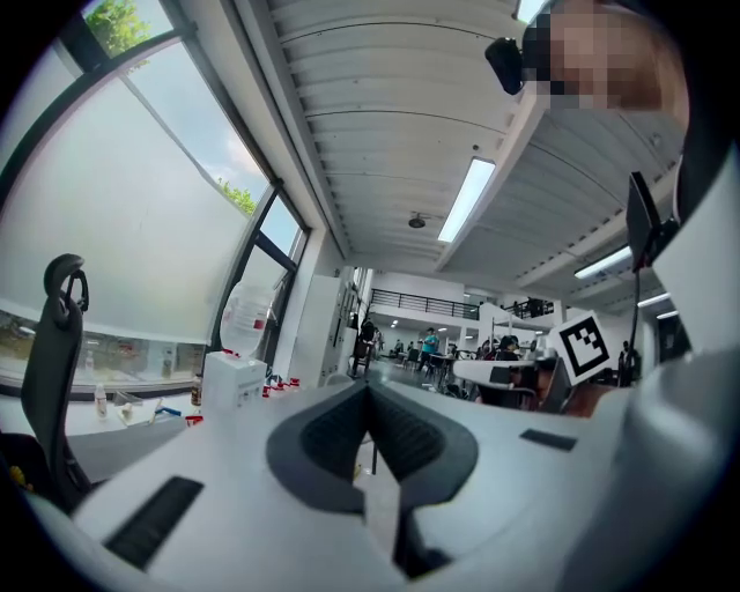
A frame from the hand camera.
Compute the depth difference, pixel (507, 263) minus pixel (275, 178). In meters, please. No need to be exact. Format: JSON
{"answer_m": 1.2}
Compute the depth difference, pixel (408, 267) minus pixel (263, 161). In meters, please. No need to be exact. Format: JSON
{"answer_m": 2.1}
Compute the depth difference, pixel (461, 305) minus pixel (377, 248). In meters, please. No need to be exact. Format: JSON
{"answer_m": 1.4}
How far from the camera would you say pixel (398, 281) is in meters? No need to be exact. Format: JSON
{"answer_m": 4.8}
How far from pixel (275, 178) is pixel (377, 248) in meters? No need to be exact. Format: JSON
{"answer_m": 2.1}
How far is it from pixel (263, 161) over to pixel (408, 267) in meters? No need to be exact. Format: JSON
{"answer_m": 2.9}
